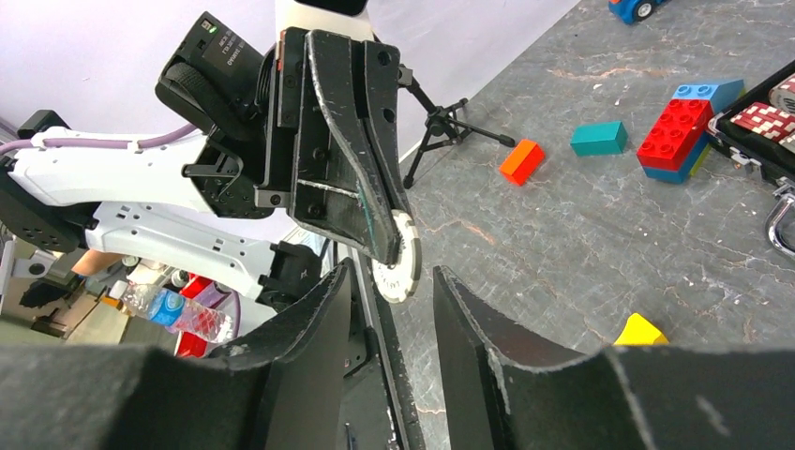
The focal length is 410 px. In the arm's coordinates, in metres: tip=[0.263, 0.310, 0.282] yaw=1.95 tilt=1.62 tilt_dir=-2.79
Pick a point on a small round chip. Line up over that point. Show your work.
Small round chip: at (397, 269)
Spot straight below the gripper: (413, 288)
Error right in the picture ≈ -0.006 m
Error up in the picture ≈ 0.011 m
Picture right, in the arm's axes = (cos(yaw), sin(yaw)) = (cos(1.95), sin(1.95)) = (-0.370, 0.929)
Picture up, in the arm's axes = (-sin(yaw), cos(yaw)) = (-0.929, -0.370)
Move = error right * picture right + error up * picture up = -0.006 * (-0.370, 0.929) + 0.011 * (-0.929, -0.370) = (-0.008, -0.010) m
New position = tip + move = (0.263, 0.310) + (-0.008, -0.010) = (0.255, 0.300) m
Distance to move = sqrt((-0.008)^2 + (-0.010)^2) = 0.013 m
Already lined up (within 0.02 m)? 0.013 < 0.02, so yes
